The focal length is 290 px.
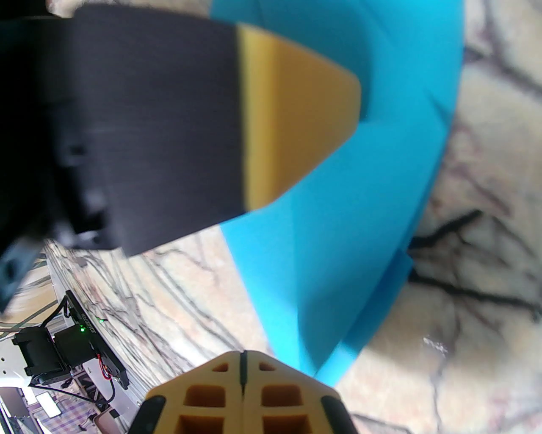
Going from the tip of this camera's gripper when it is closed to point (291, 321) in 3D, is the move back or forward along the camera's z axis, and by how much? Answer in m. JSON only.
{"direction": "forward", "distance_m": 0.019}

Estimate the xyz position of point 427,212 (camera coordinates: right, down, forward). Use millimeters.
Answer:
(51, -2, 67)

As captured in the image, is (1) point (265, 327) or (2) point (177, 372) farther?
(2) point (177, 372)

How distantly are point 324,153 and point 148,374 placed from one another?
0.953 feet

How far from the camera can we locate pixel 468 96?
0.050m

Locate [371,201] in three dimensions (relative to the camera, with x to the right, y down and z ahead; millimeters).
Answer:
(37, -5, 78)

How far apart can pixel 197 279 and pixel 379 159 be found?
10.6 cm

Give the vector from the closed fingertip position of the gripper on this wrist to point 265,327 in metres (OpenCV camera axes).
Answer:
(0.007, -0.001, 0.030)

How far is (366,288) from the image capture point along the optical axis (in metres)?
0.085

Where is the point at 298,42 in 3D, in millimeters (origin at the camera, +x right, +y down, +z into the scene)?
(17, -57, 77)

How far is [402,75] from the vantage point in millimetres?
61

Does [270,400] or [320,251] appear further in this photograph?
[320,251]

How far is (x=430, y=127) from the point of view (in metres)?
0.060

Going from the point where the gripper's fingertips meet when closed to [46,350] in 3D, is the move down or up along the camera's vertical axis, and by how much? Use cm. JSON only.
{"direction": "down", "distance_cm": 14.4}

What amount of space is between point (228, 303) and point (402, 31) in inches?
5.17

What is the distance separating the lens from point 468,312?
6.2 cm

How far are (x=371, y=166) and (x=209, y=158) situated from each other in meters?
0.050

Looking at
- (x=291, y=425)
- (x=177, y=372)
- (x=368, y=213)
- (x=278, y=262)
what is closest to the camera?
(x=291, y=425)

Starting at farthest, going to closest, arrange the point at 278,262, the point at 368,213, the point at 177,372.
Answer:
the point at 177,372 > the point at 278,262 > the point at 368,213

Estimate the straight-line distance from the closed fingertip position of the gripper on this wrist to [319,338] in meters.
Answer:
0.030

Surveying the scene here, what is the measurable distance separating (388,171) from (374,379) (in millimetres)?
79

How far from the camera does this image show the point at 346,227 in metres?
0.085

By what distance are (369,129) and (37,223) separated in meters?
0.096

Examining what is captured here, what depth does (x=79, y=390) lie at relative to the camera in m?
2.459

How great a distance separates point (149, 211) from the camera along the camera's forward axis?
0.055m

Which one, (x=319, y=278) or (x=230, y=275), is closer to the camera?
(x=319, y=278)

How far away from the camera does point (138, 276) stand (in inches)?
7.58
